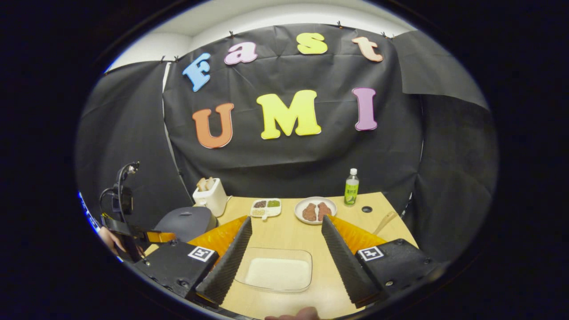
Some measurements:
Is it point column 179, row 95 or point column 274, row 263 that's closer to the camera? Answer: Point column 274, row 263
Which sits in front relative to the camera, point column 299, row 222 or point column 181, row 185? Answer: Point column 299, row 222
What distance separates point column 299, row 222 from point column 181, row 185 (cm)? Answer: 82.1 centimetres
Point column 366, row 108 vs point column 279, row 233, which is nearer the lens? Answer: Point column 279, row 233
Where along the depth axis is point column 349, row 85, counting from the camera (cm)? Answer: 68.8 centimetres
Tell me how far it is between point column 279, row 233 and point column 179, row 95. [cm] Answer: 108.9 centimetres
